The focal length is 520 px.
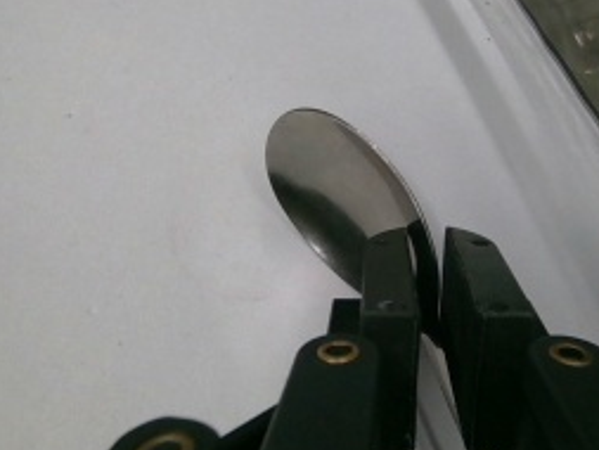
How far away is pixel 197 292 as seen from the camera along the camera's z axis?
0.395 ft

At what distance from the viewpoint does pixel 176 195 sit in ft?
0.434

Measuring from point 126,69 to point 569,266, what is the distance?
0.129 m

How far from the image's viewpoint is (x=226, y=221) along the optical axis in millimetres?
128

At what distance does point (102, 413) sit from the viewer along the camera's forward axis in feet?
0.363

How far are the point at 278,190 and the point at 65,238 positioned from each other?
0.053m

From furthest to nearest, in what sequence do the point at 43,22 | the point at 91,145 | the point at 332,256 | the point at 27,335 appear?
the point at 43,22
the point at 91,145
the point at 27,335
the point at 332,256

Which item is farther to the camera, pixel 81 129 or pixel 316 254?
pixel 81 129

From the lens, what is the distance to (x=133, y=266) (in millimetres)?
125

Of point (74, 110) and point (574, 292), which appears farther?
point (74, 110)

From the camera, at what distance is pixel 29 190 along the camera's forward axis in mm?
137

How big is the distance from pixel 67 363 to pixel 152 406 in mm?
21

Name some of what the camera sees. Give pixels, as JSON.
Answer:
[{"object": "metal spoon", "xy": [339, 193]}]

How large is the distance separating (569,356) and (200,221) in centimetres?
9.0

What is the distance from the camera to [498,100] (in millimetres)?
137

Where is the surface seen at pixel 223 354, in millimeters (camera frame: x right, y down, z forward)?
(-16, 28, 114)

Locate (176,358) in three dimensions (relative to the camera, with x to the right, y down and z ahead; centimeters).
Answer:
(-2.6, 2.9, 11.4)

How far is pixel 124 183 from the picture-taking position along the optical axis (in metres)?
0.135
